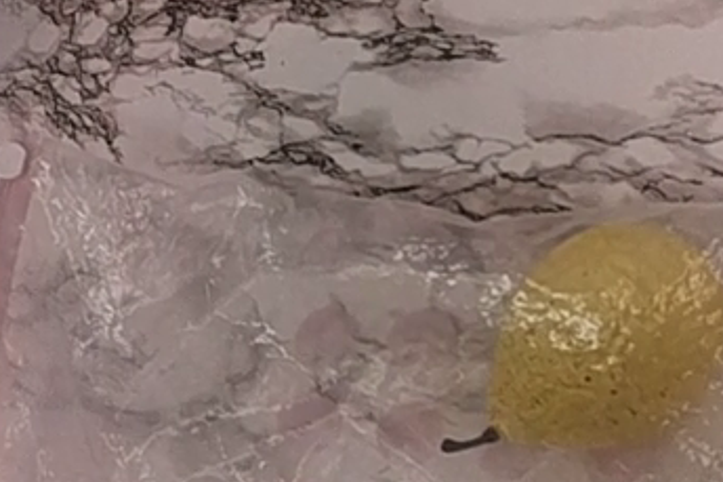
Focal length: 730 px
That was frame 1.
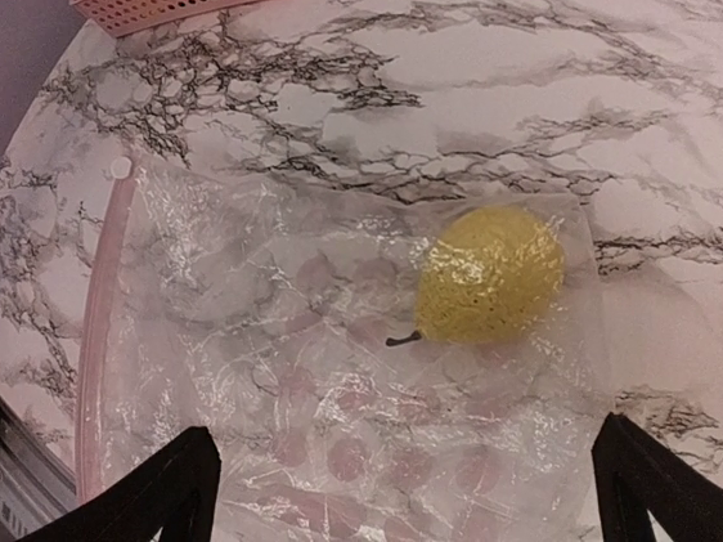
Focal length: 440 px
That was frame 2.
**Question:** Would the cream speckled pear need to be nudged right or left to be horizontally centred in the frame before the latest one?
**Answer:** Left

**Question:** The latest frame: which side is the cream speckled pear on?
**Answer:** Right

